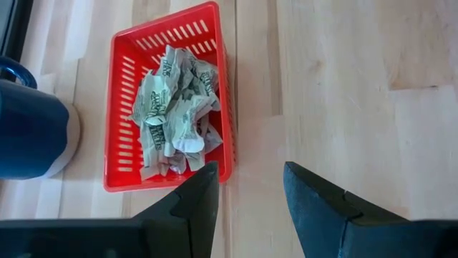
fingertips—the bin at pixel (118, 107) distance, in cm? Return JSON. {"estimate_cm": 16}
